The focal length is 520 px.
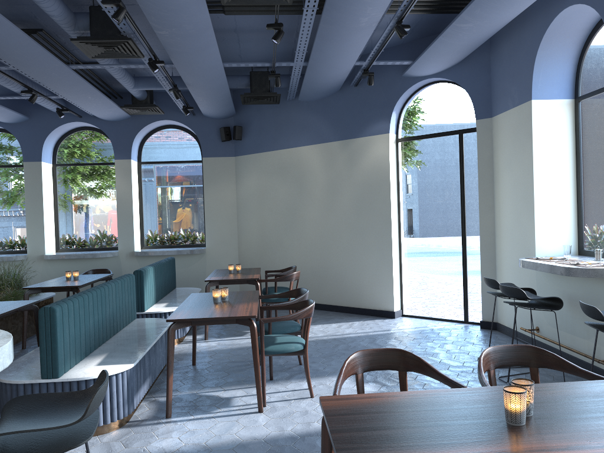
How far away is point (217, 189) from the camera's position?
31.8 ft

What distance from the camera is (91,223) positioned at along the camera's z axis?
32.9 feet

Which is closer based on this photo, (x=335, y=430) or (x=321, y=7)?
(x=335, y=430)

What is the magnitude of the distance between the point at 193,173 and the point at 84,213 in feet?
7.27

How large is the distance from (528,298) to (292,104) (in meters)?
5.48

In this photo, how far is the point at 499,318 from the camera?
21.5ft

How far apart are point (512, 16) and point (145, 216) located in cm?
734

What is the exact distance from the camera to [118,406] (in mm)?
3796

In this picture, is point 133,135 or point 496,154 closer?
point 496,154

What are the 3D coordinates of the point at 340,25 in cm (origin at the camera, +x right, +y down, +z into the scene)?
(38, -199, 517)

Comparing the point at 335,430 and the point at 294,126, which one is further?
the point at 294,126

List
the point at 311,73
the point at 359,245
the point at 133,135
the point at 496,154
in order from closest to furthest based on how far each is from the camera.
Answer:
the point at 496,154
the point at 311,73
the point at 359,245
the point at 133,135

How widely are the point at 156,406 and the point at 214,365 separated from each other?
117 cm

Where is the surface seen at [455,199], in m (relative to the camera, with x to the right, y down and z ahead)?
(2.09, -0.37, 7.14)

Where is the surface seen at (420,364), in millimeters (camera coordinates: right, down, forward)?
(608, 711, 2688)

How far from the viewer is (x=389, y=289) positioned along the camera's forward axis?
762 centimetres

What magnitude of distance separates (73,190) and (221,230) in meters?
2.99

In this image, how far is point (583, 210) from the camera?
5.57 m

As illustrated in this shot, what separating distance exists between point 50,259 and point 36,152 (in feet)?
6.43

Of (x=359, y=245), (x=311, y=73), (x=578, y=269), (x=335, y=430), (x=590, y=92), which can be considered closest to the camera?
(x=335, y=430)

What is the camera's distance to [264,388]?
4177 millimetres

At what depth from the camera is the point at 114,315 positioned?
4.94 m

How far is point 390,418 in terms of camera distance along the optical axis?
1917 millimetres
